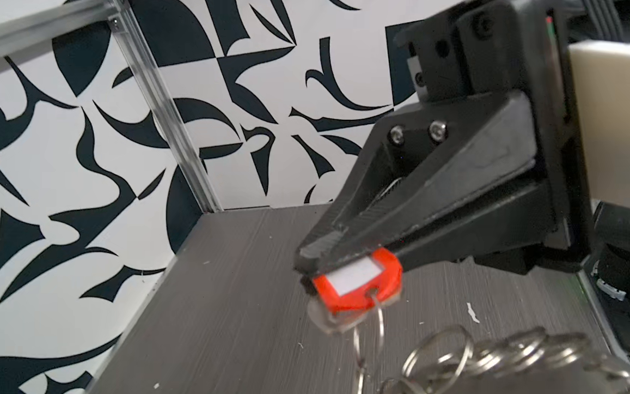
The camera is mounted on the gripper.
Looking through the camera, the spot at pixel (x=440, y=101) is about 13.9 cm away.
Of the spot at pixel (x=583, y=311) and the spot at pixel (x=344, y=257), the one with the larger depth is the spot at pixel (x=583, y=311).
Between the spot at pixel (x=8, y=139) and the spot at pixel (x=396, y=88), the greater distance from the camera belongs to the spot at pixel (x=396, y=88).
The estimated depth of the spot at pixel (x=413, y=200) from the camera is 10.4 cm.
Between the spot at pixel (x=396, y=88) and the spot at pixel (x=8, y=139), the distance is 60.1 cm.
